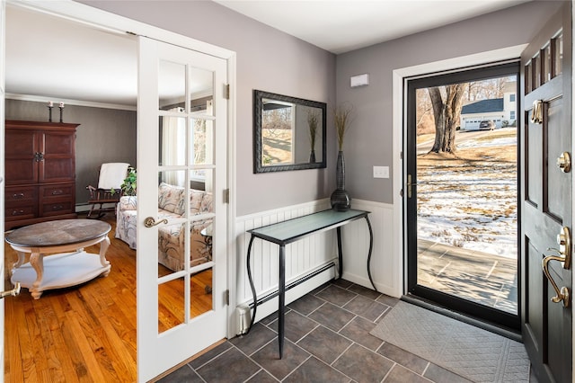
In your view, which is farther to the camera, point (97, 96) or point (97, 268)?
point (97, 96)

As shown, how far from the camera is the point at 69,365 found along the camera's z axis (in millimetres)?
1977

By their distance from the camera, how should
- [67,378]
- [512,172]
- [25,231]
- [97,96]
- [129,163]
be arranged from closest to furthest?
[67,378]
[512,172]
[25,231]
[97,96]
[129,163]

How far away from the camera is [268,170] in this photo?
2547 millimetres

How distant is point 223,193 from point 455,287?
2.21 meters

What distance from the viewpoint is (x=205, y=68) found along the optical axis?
2072 millimetres

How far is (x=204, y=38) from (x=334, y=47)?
1.45 m

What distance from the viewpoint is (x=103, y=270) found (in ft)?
10.9

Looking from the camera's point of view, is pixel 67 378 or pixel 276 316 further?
pixel 276 316

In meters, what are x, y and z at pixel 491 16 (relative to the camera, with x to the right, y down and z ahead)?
(1.52, -1.30, 2.28)

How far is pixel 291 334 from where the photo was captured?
2.32 meters

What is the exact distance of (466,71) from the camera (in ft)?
8.15

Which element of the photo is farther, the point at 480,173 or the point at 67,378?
the point at 480,173

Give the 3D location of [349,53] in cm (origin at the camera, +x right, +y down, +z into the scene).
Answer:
(63, -140, 311)

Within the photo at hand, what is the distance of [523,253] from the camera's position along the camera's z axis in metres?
2.10

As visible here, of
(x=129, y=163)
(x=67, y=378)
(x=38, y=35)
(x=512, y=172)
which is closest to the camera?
(x=67, y=378)

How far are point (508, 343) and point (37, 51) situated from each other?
506cm

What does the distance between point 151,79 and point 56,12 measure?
0.50 metres

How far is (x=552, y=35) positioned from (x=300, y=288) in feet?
8.14

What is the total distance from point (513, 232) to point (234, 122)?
92.0 inches

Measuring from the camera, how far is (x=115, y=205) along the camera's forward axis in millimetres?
6684

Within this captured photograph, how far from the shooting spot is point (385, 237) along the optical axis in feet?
9.69

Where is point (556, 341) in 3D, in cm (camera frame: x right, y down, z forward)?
(126, 70, 144)
